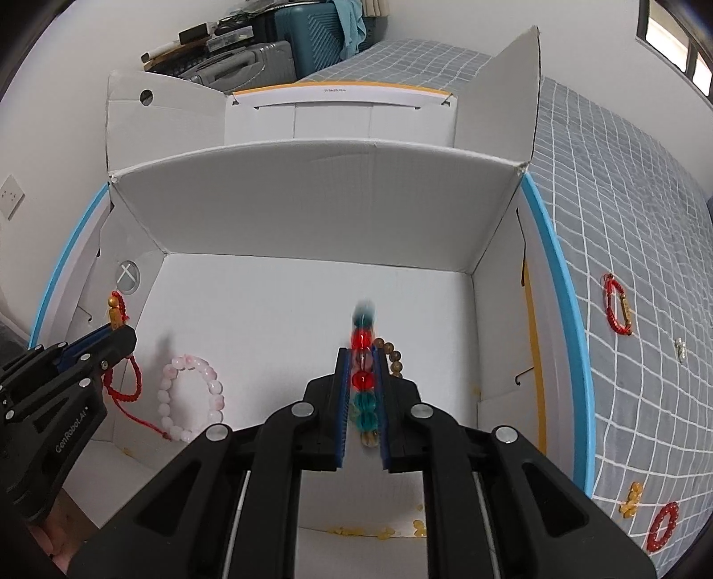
Q: If I'm looking through this camera, how far away is point (440,510)? (Unit: centimeters) Round it. Return JSON.
A: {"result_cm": 4}
Q: What distance separates point (424,307) from the camera? (Unit: centimeters) Round it. Return JSON.
A: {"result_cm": 22}
Q: Calculate the distance from point (206,290) to point (424,307). (Unit: centimeters) Round it. Return JSON.
A: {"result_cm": 20}
